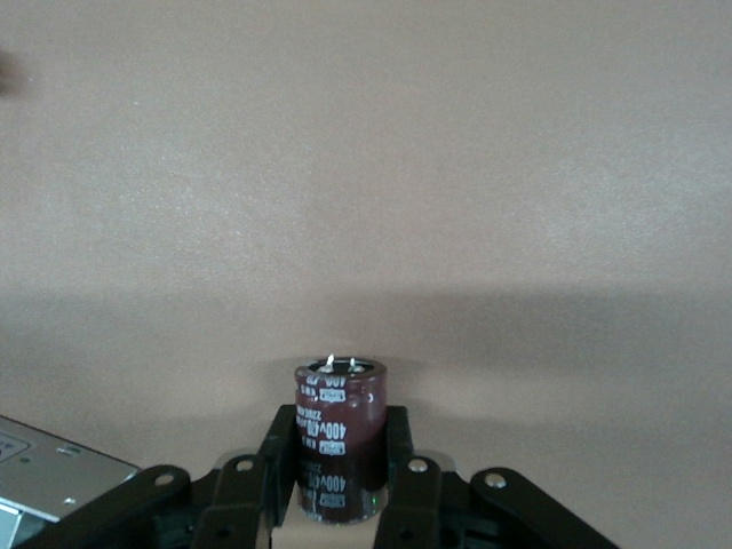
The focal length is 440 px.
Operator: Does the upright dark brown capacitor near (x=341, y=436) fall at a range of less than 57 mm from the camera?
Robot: No.
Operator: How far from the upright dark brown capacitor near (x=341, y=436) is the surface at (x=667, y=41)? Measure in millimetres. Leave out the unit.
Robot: 188
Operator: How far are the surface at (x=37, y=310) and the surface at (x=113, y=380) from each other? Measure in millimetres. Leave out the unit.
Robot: 40
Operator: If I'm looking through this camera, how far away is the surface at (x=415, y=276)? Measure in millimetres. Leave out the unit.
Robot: 171
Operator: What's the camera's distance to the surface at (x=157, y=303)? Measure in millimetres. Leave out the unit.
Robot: 172
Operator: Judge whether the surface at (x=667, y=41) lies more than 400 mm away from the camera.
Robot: No.
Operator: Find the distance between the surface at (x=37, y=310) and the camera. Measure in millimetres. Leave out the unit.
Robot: 172
